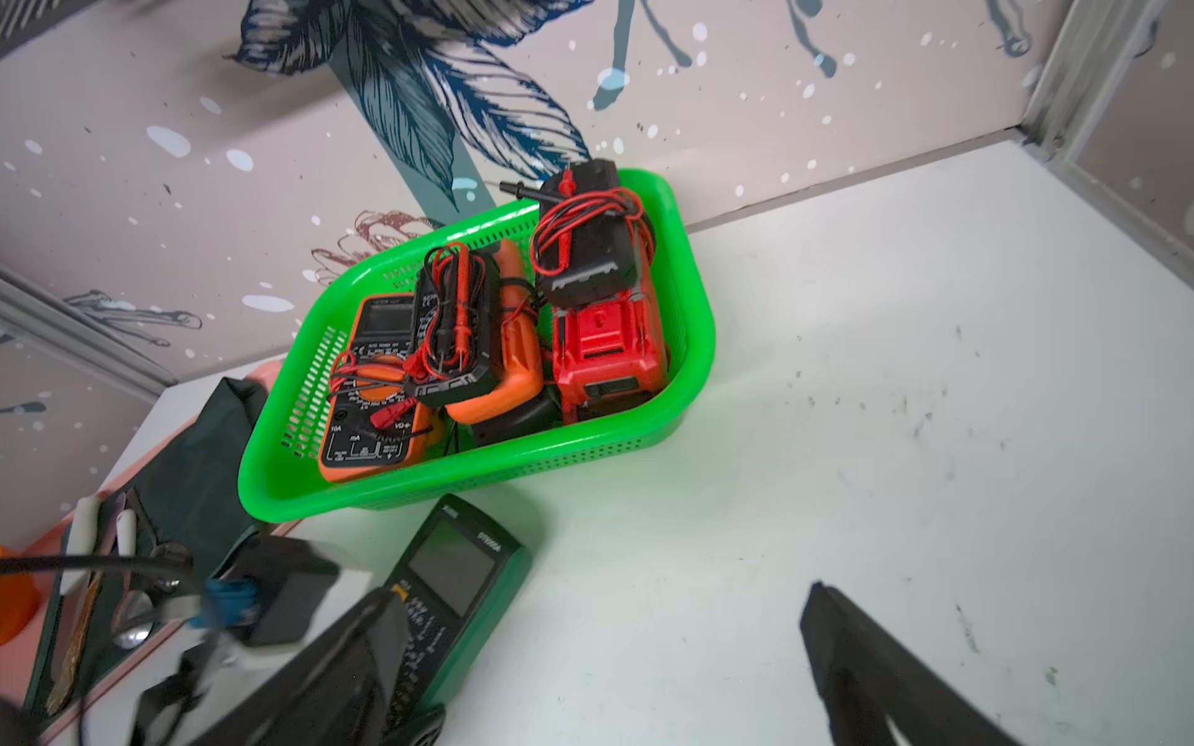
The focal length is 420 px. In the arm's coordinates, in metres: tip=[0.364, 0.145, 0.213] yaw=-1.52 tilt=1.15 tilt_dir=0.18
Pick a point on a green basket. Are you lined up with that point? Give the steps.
Green basket: at (288, 439)
Going straight down, the gripper lands at: (697, 681)
Gap right in the image ≈ -0.311 m
Gap up in the image ≈ 0.153 m
Image right, in the arm's axes = (cos(yaw), sin(yaw)) = (cos(-1.52), sin(-1.52)) = (0.051, -0.999)
Image up, in the arm's axes = (-sin(yaw), cos(yaw)) = (0.999, 0.051)
Move = gap right × image right + gap up × image up = -0.311 × (0.051, -0.999) + 0.153 × (0.999, 0.051) = (0.137, 0.318) m
New position = tip + move = (0.364, 0.145) + (0.137, 0.318) = (0.501, 0.463) m
Distance to move = √(0.137² + 0.318²) = 0.346 m
Lined up (within 0.02 m)? 0.346 ≥ 0.02, so no
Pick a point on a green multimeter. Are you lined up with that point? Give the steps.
Green multimeter: at (458, 576)
Going straight down, the gripper lands at: (697, 681)
Gap right in the image ≈ -0.143 m
Gap up in the image ≈ 0.050 m
Image right, in the arm's axes = (cos(yaw), sin(yaw)) = (cos(-1.52), sin(-1.52)) = (0.051, -0.999)
Image up, in the arm's axes = (-sin(yaw), cos(yaw)) = (0.999, 0.051)
Move = gap right × image right + gap up × image up = -0.143 × (0.051, -0.999) + 0.050 × (0.999, 0.051) = (0.043, 0.145) m
New position = tip + move = (0.364, 0.145) + (0.043, 0.145) = (0.407, 0.290) m
Distance to move = √(0.043² + 0.145²) = 0.151 m
Lined up (within 0.02 m)? 0.151 ≥ 0.02, so no
